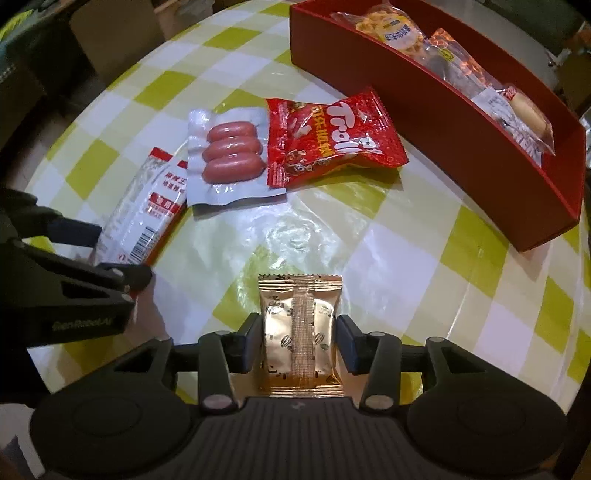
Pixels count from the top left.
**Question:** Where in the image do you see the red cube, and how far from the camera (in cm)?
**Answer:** This image doesn't seem to have a red cube in it.

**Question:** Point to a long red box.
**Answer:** x=443, y=122

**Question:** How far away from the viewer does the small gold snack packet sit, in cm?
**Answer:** 13.4 cm or so.

